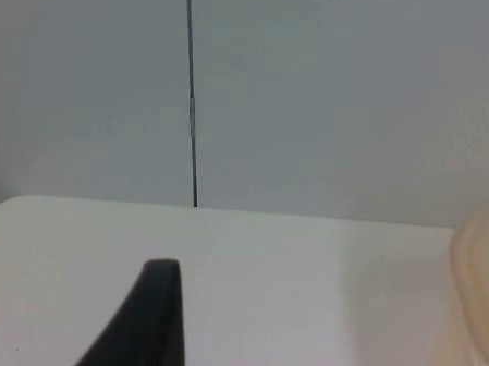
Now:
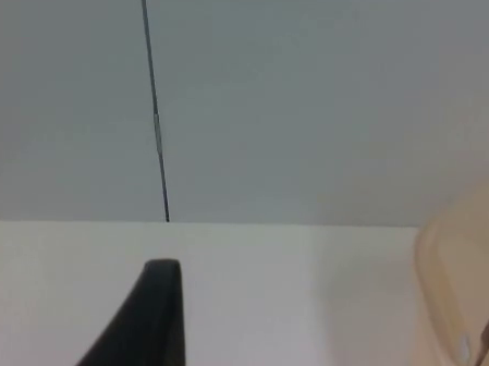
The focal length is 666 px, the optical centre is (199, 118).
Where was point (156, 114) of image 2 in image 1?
[192, 99]
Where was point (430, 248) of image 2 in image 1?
[466, 249]
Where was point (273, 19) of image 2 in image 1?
[318, 8]
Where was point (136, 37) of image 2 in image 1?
[178, 20]
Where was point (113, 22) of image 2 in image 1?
[156, 4]
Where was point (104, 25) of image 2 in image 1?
[146, 7]
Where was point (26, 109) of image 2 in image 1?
[63, 87]
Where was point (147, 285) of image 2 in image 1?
on the gripper
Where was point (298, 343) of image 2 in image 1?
[323, 336]
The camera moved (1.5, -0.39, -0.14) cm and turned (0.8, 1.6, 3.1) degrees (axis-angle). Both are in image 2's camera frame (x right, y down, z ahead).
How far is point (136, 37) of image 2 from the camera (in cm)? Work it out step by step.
In image 1: (178, 20)
Lens distortion: small
Corrected for the turn = (178, 20) rotated by (-0.8, -1.6, -3.1) degrees = (154, 31)
Disparity in x = 154 - 136 = 18 px
Pixels from centre = 154 - 199 = -45 px
Depth = (focal length * move right - pixels from centre * move ahead) / disparity = (666 * 1.5 - (-45) * (-0.14)) / 18 = (999 - 6.3) / 18 = 992.7 / 18 = 55.2 cm
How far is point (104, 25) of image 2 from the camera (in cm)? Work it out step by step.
In image 1: (146, 7)
Lens distortion: small
Corrected for the turn = (146, 7) rotated by (-0.8, -1.6, -3.1) degrees = (122, 20)
Disparity in x = 122 - 104 = 18 px
Pixels from centre = 122 - 199 = -77 px
Depth = (focal length * move right - pixels from centre * move ahead) / disparity = (666 * 1.5 - (-77) * (-0.14)) / 18 = (999 - 10.78) / 18 = 988.22 / 18 = 54.9 cm
